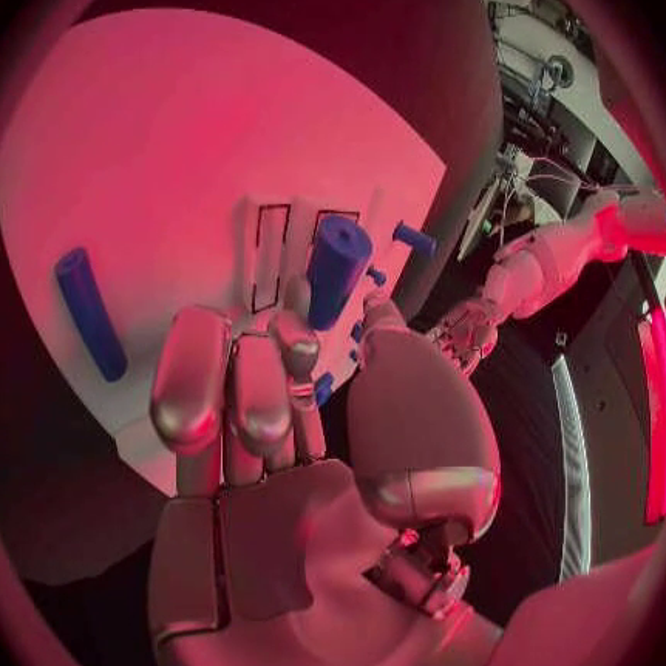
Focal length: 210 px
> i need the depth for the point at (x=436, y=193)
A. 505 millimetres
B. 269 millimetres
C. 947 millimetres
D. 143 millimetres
B
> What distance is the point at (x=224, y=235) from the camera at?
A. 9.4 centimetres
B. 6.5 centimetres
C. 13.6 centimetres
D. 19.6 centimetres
A
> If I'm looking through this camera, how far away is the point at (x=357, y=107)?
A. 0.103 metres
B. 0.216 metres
A
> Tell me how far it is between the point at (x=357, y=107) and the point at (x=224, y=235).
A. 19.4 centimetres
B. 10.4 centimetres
B
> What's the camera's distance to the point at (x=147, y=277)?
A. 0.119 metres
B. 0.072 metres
B
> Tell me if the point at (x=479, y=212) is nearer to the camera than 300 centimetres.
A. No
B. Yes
B
